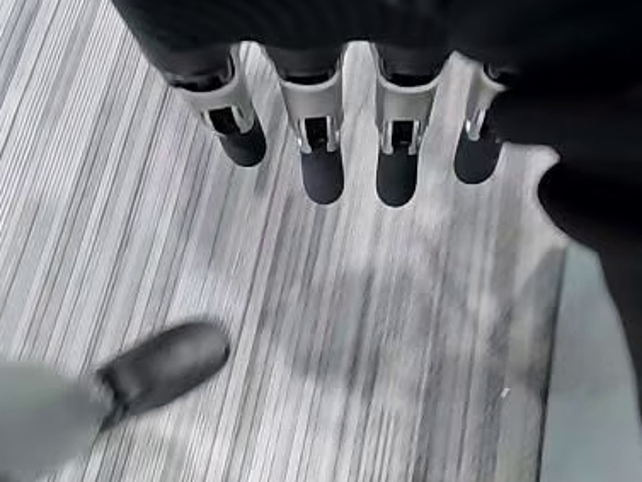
Given the spot at pixel column 562, row 149 and the spot at pixel column 133, row 174, return the one farther from the camera.
1. the spot at pixel column 133, row 174
2. the spot at pixel column 562, row 149
1
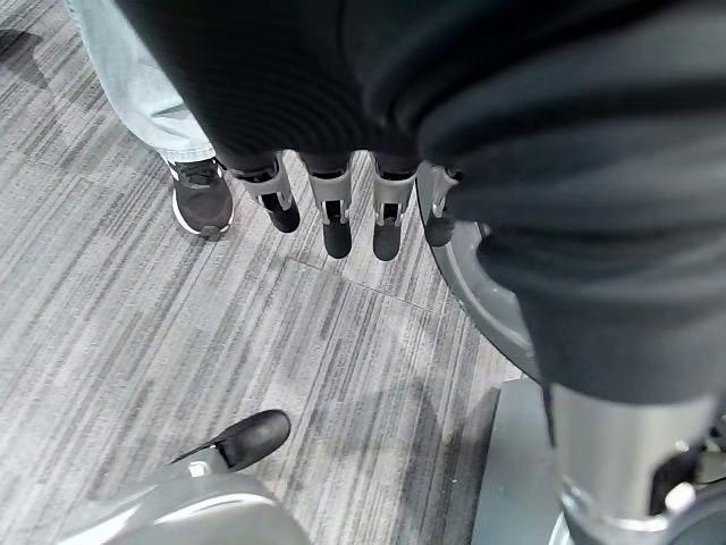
Given the spot at pixel column 62, row 60 and the spot at pixel column 382, row 134, return the one farther from the camera.
1. the spot at pixel column 62, row 60
2. the spot at pixel column 382, row 134
1
